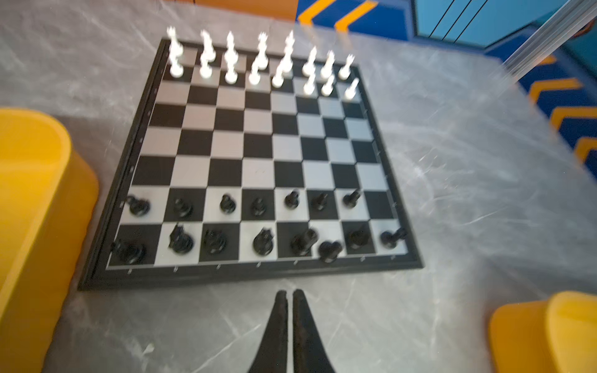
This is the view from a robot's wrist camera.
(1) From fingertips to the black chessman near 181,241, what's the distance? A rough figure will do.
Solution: 13cm.
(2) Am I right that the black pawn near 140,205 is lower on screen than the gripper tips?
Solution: No.
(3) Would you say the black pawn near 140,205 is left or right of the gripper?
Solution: Left.
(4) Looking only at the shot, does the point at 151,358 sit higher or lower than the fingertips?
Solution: Lower.
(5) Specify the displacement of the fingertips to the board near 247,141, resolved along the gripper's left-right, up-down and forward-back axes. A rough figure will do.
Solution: Left 5cm, up 2cm, forward 19cm.
